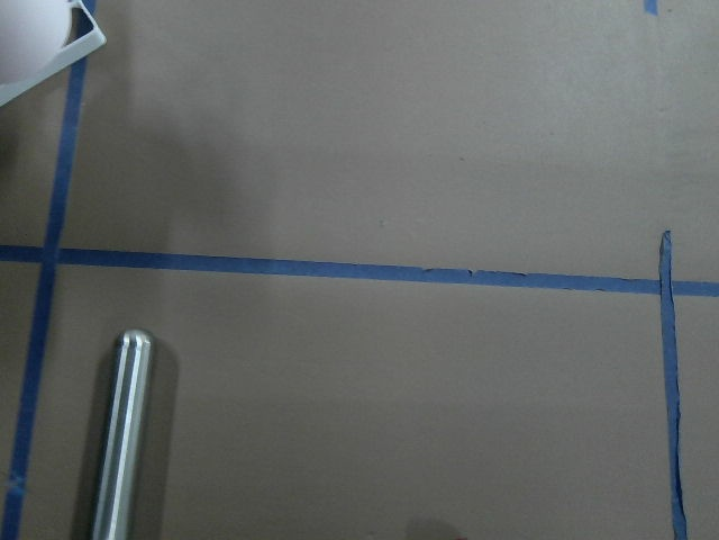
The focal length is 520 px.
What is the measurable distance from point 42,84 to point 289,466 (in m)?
0.29

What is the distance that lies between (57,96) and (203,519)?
28.0cm

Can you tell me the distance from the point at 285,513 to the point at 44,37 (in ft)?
0.94

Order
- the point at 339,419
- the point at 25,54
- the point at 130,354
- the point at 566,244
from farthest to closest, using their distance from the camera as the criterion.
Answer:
1. the point at 566,244
2. the point at 339,419
3. the point at 130,354
4. the point at 25,54

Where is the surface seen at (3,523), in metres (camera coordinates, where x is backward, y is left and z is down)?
(-0.294, 0.202, 0.142)

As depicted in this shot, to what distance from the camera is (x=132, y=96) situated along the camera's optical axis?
0.34 metres

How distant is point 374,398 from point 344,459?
0.04 metres

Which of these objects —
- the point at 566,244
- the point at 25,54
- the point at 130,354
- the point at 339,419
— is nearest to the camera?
the point at 25,54

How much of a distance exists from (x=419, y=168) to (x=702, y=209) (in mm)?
202

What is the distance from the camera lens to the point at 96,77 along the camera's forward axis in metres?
0.34

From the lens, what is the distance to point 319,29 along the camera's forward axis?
1.183 ft

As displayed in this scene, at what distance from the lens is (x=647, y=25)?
38.4 centimetres

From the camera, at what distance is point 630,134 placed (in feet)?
1.21

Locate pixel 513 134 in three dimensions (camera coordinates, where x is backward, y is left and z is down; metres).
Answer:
(-0.360, -0.106, -0.095)

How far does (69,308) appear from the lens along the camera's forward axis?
316 millimetres

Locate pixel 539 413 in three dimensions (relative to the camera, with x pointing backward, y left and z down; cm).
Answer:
(-33.1, -11.4, 8.9)

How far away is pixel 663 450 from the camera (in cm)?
33.4

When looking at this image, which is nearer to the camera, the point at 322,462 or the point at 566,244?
the point at 322,462

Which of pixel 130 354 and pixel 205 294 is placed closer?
pixel 130 354

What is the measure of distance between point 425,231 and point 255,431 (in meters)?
0.16

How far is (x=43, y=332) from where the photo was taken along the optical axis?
1.026 ft

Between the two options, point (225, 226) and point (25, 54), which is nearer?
point (25, 54)

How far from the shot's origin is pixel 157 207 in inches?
13.04
